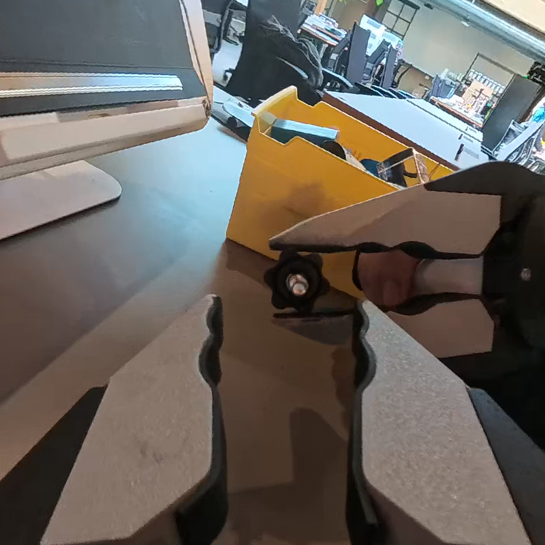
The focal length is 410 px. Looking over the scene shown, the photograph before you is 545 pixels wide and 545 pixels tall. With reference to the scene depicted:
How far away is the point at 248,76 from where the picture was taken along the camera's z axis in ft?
6.914

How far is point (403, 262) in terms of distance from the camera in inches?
8.80

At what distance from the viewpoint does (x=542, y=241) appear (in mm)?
185

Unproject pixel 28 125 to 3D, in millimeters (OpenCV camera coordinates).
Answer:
(-90, -51, 170)

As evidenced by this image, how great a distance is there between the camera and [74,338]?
216 mm

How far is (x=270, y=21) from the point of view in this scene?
2.083 metres

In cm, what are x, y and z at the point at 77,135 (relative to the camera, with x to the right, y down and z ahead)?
(-8.2, -5.4, 19.1)

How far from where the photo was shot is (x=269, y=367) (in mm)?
253

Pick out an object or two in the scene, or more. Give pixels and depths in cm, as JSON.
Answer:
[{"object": "yellow bin", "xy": [276, 176], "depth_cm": 32.9}, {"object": "silver threaded stud", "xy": [297, 286], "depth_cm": 14.6}]

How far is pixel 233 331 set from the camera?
0.269 m

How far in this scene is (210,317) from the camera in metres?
0.119
